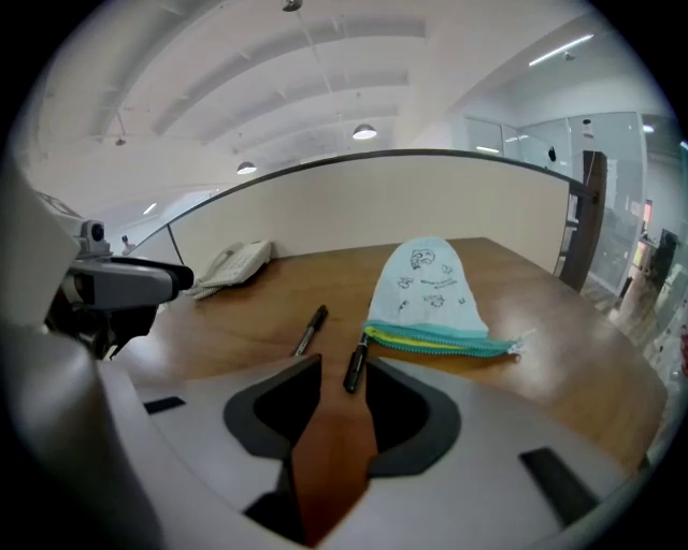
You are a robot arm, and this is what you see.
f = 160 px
pixel 455,360 camera distance: 13.3 cm
depth reading for pixel 213,353: 18.0 cm
foreground pick, pixel 214,220 vs the pouch at pixel 428,295: The pouch at pixel 428,295
extra depth of pixel 323,231 over pixel 439,302: 31.8 cm
pixel 267,347 camera distance: 18.9 cm
pixel 427,320 camera range: 15.2 cm
